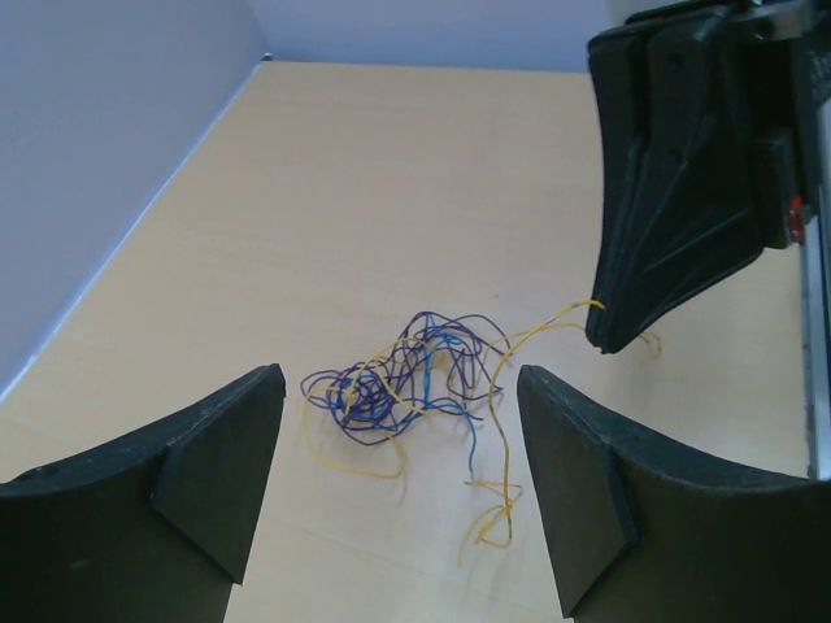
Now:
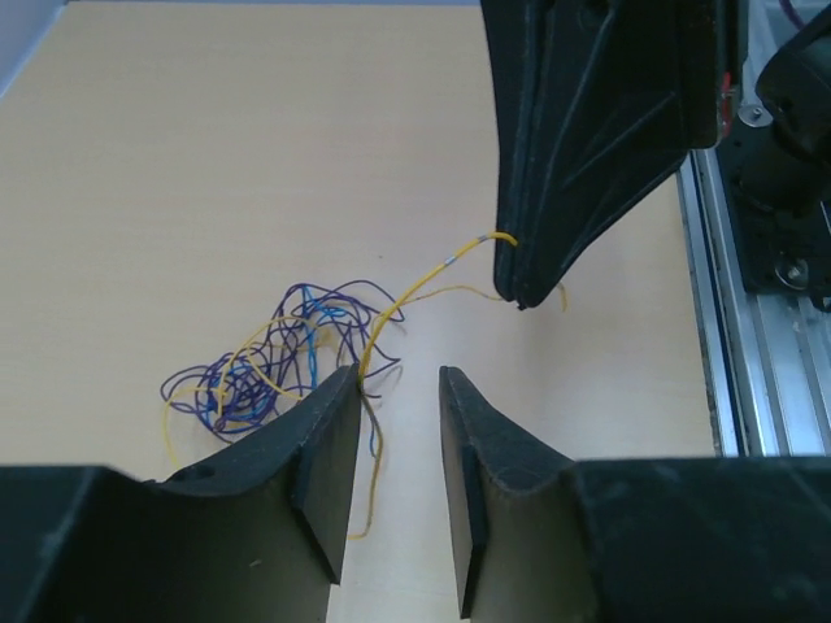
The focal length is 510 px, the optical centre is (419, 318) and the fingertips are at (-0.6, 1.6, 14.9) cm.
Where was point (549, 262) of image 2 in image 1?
[629, 323]
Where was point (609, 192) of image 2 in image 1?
[690, 275]
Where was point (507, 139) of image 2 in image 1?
[607, 234]
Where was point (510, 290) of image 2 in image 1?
[595, 339]
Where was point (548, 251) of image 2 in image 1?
[628, 315]
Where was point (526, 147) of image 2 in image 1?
[619, 242]
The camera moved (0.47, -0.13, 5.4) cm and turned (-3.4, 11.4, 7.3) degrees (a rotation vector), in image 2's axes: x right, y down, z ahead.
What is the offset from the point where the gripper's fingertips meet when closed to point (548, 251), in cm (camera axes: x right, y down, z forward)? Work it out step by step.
In image 1: (628, 315)
Lens distortion: too large to triangulate
Depth ~ 15.7 cm
Right of the camera = (x - centre x) * depth / focal length = (548 - 419) * 15.7 / 510 = 4.0 cm
Down from the camera = (y - centre y) * depth / focal length = (251 - 318) * 15.7 / 510 = -2.1 cm
From the fingertips = (right, down, depth) - fingertips = (4.0, -2.1, 15.7) - (-0.6, 1.6, 14.9) = (4.6, -3.7, 0.8) cm
Between the fingers? no
